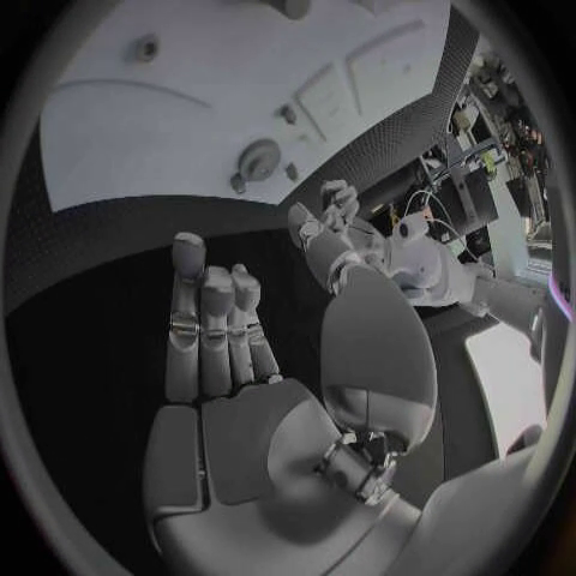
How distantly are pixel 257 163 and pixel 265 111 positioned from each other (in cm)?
5.7

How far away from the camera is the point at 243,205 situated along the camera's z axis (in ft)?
0.967

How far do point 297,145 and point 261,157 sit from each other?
65mm

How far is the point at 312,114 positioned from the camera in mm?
151

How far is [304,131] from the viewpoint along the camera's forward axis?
0.586 ft

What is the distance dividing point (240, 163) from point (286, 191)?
0.159m

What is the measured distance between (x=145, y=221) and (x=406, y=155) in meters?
0.685

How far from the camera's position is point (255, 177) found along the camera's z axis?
0.194 meters

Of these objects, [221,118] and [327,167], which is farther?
[327,167]

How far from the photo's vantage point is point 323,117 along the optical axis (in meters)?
0.160

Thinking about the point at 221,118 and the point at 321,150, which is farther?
the point at 321,150

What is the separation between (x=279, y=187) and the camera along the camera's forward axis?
295mm

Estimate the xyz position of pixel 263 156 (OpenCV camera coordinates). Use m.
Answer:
(-0.025, -0.132, 0.177)

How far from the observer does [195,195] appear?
7.53 inches

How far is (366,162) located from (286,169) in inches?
10.43

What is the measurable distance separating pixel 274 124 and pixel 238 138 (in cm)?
4.3

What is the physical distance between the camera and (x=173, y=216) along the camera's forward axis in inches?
7.91

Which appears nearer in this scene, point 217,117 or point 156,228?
point 217,117

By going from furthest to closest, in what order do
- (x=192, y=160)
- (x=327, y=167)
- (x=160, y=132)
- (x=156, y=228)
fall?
(x=327, y=167)
(x=156, y=228)
(x=192, y=160)
(x=160, y=132)

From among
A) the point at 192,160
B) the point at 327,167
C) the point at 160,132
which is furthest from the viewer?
the point at 327,167

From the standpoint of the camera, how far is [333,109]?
15.3 centimetres

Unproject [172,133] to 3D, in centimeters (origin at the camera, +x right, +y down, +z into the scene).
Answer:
(-9.8, -10.9, 9.8)

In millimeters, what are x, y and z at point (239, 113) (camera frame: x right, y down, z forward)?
(-42, -135, 118)
